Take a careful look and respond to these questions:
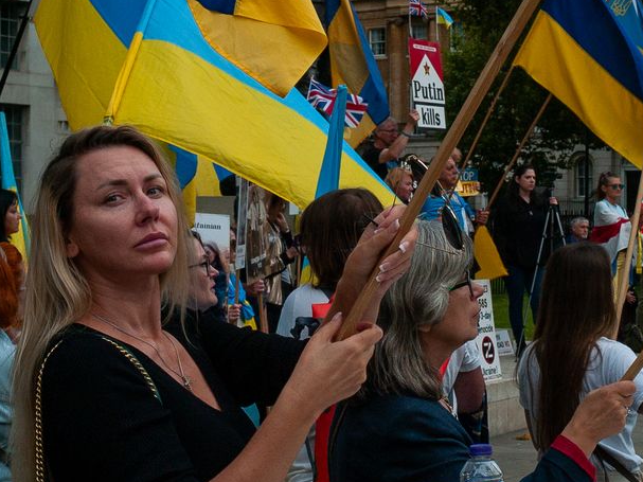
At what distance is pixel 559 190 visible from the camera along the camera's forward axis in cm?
6652

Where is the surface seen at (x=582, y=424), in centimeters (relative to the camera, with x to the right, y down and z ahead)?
(53, 37, 306)

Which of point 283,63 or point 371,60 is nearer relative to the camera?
point 283,63

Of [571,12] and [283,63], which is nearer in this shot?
[283,63]

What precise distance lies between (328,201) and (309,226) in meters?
0.12

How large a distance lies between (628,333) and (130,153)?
44.7 ft

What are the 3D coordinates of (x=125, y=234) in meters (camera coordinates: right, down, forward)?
(-0.35, -0.01, 2.73)

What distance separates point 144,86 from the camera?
5.66m

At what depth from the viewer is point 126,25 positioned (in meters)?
6.38

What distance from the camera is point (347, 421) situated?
3.20 m

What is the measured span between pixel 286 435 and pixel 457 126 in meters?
0.67

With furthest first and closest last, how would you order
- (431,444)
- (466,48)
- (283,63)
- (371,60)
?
(466,48), (371,60), (283,63), (431,444)

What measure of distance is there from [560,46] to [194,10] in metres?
5.61

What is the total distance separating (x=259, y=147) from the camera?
19.2 ft

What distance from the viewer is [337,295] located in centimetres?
315

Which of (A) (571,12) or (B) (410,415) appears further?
(A) (571,12)

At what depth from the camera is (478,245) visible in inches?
393

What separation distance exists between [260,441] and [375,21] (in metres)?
61.7

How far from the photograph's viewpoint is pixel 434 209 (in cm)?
809

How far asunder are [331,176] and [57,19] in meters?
1.49

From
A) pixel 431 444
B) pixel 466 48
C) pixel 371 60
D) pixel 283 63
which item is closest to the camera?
pixel 431 444

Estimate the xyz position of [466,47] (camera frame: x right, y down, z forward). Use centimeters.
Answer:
(477, -636, 4884)

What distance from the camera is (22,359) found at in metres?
2.61
